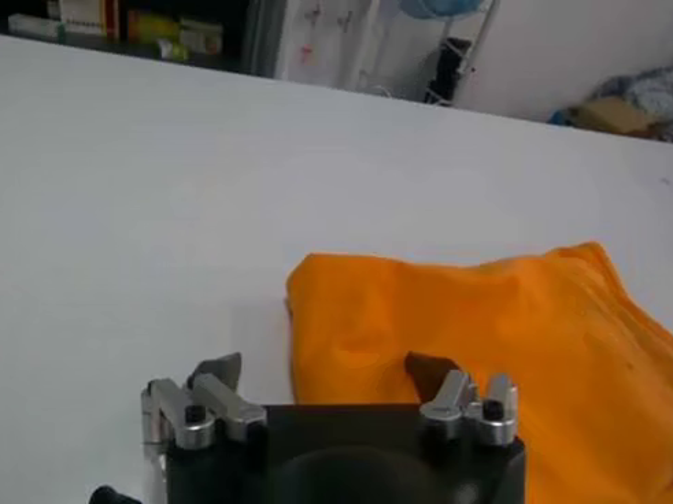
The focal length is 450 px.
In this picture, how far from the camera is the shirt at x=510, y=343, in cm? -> 27.1 cm.
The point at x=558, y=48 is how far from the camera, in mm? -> 2154 mm.
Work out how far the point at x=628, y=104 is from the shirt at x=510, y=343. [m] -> 2.544 m.
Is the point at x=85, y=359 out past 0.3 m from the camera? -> No.
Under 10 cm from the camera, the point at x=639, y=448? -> No.
